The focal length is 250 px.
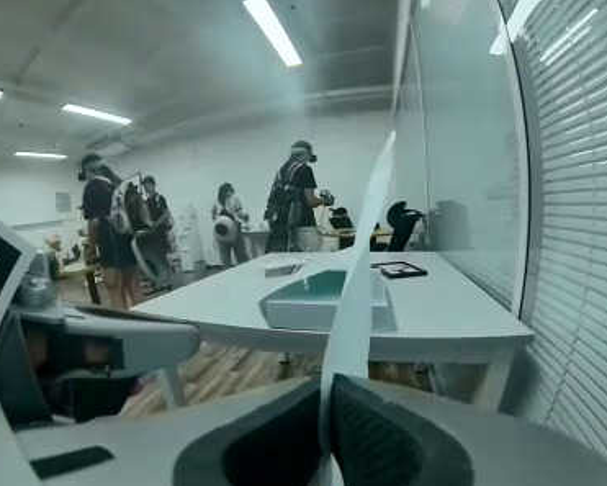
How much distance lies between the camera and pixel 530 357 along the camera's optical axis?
380mm

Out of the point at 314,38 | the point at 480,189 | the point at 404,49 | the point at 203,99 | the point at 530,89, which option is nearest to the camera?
the point at 530,89

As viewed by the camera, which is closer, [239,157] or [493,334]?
[493,334]

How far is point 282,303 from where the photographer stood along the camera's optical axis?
0.485 metres

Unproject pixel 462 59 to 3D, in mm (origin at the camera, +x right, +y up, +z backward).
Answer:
(547, 670, -670)

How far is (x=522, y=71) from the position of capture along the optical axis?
35.5 centimetres

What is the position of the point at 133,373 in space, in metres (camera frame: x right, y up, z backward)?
(-0.110, -0.081, -0.131)

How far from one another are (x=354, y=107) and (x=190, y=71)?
2.656 metres

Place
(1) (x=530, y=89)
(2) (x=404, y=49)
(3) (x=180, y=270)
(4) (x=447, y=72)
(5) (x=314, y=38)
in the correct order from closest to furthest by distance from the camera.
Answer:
(1) (x=530, y=89) < (4) (x=447, y=72) < (2) (x=404, y=49) < (5) (x=314, y=38) < (3) (x=180, y=270)

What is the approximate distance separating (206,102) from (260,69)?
1240 millimetres

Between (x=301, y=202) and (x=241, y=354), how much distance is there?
1.291m

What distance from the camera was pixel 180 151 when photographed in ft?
15.568

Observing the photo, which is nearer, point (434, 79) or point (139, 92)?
point (434, 79)

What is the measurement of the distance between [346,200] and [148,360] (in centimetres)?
389.0

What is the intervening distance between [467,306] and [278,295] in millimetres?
441

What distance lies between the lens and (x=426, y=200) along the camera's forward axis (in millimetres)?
1465

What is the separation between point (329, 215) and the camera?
12.804 feet

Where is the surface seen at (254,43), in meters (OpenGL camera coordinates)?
(-0.727, 2.755, -2.923)

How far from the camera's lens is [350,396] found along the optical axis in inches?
3.31

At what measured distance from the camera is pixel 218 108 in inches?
161.76

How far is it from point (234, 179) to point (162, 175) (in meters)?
1.850

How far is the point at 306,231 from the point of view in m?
2.119

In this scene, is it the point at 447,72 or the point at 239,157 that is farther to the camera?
the point at 239,157
